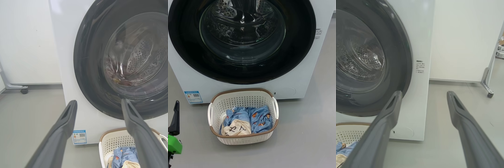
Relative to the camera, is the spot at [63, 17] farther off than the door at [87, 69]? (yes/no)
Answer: no
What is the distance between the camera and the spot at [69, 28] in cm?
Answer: 35.1
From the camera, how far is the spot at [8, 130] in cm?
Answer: 77.0
